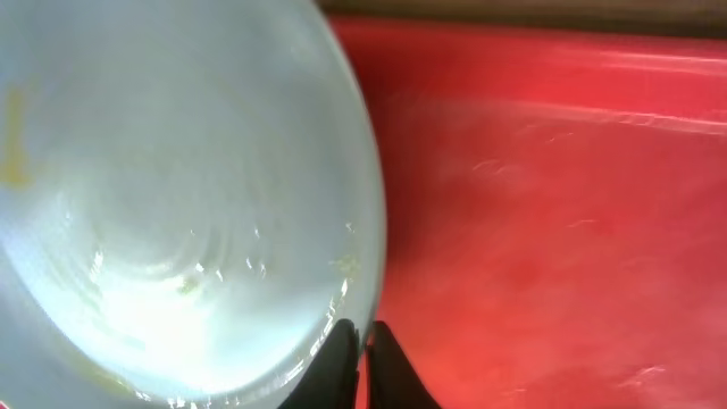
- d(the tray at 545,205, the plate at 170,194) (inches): 5.1
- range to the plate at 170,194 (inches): 5.2
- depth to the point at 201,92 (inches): 5.0
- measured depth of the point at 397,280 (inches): 5.1
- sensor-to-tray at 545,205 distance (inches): 4.6
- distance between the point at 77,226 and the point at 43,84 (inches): 2.1
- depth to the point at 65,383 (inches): 5.7
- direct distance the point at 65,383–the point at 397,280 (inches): 5.4
